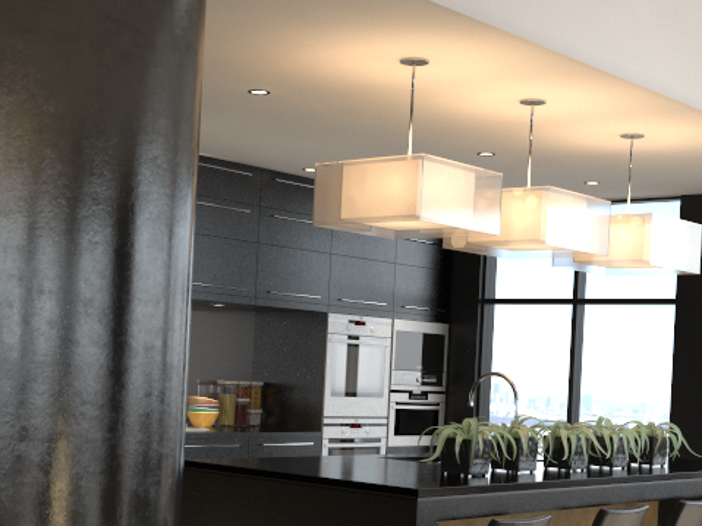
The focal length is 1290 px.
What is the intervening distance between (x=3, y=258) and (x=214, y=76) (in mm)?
2523

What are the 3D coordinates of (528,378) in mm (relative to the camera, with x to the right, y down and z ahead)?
(1300, 854, 9546)

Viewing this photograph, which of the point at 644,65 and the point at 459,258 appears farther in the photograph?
the point at 459,258

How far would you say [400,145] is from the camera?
24.2 feet

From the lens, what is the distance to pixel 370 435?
9.14 meters

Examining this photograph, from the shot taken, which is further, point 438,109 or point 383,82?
point 438,109

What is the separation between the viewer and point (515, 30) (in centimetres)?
492

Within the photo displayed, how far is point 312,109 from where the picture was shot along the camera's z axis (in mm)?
6442

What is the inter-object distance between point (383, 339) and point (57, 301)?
5.93 metres

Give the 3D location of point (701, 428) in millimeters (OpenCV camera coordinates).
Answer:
(2292, 1091, 8553)

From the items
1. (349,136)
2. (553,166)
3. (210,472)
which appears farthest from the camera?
(553,166)

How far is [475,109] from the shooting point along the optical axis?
6.29 m

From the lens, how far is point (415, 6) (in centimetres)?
459

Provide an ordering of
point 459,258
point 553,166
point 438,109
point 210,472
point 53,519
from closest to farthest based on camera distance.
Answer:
1. point 53,519
2. point 210,472
3. point 438,109
4. point 553,166
5. point 459,258

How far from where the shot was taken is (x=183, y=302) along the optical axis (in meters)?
3.69

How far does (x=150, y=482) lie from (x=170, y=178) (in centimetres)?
86

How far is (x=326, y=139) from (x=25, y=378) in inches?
159

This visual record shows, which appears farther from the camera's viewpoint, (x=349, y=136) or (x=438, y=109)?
(x=349, y=136)

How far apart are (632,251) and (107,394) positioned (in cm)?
360

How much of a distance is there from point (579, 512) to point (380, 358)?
3054 millimetres

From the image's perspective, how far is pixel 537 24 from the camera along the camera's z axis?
5045mm

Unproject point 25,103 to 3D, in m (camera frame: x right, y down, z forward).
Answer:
(-0.87, -0.43, 3.48)

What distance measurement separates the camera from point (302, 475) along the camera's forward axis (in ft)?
15.6
